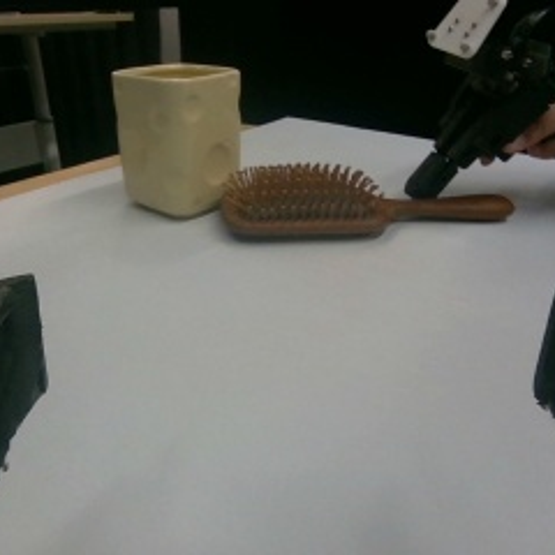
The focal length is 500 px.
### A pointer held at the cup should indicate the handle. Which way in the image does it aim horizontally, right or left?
right

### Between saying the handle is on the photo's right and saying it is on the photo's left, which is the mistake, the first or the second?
the second

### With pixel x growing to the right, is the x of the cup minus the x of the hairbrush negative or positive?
negative

